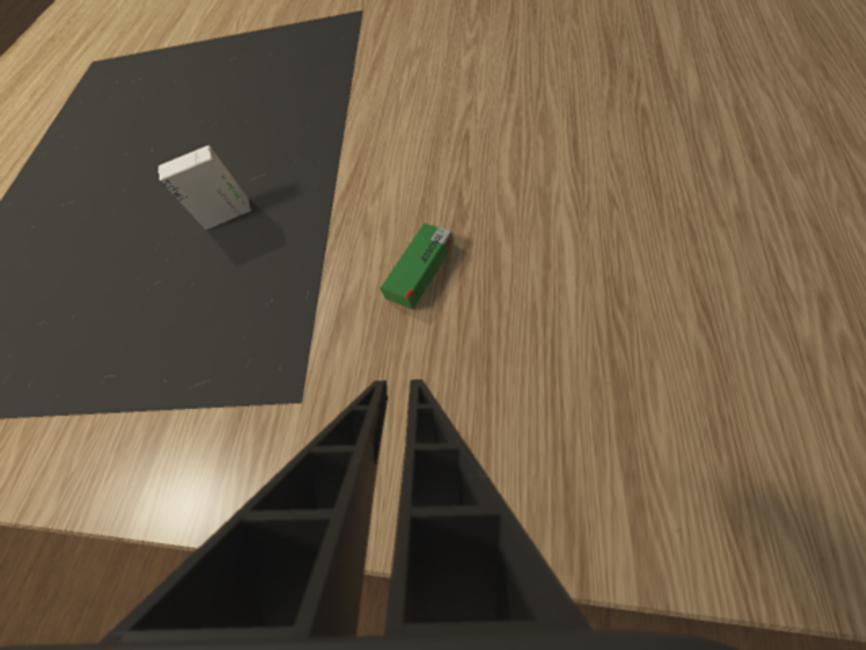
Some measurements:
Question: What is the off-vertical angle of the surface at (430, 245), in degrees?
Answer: 89

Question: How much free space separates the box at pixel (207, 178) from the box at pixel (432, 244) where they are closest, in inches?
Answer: 5.9

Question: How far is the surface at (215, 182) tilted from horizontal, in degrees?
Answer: 90

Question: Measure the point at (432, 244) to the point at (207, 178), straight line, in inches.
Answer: 6.9

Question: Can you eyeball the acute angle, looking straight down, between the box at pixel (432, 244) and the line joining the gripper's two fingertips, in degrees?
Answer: 60

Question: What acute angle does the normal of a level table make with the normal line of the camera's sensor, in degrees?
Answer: 30

